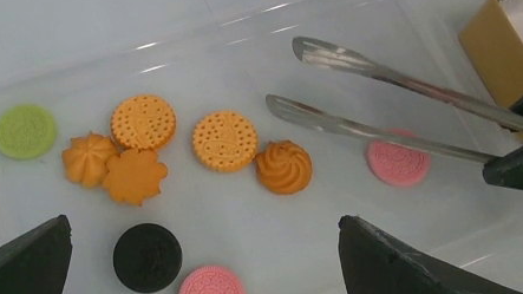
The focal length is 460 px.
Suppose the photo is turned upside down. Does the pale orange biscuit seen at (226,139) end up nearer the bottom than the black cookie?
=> Yes.
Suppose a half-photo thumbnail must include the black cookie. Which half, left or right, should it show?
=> Left.
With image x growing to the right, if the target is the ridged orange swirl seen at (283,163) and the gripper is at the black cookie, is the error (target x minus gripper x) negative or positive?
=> Positive.
